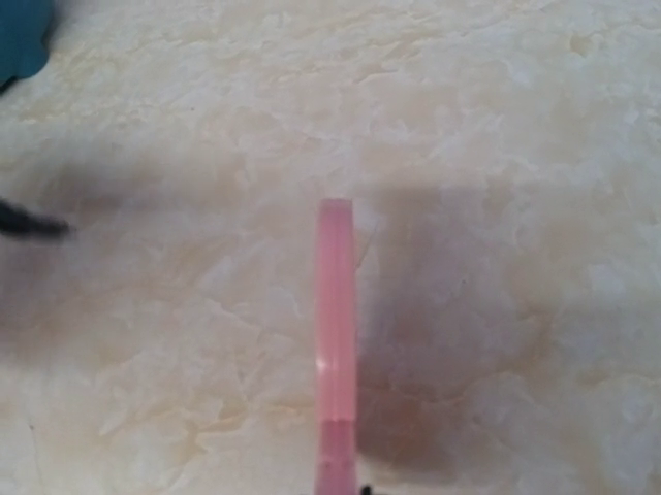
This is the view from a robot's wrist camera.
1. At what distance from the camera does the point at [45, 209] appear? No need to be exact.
I'd estimate 0.33 meters.
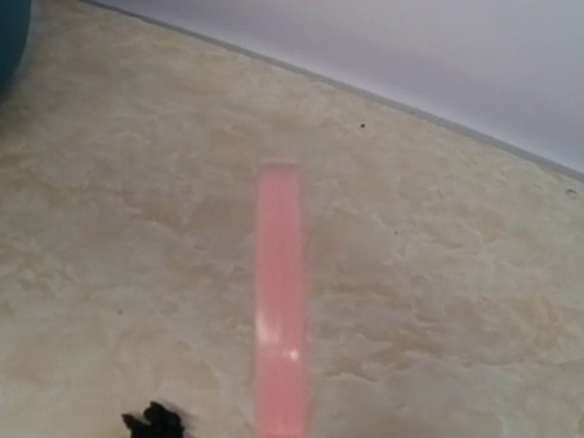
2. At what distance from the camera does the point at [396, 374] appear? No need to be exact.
I'd estimate 0.34 meters.
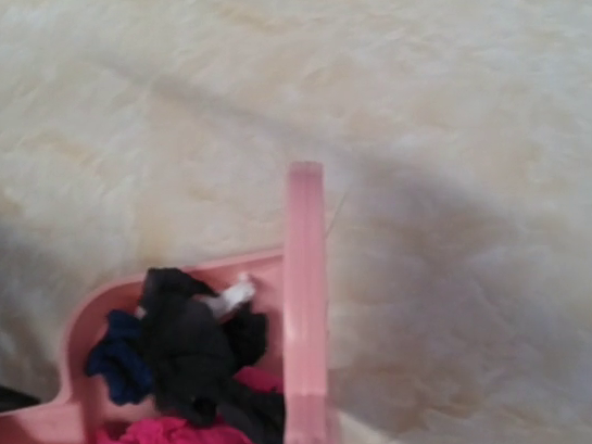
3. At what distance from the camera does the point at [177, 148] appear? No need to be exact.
I'd estimate 0.33 meters.
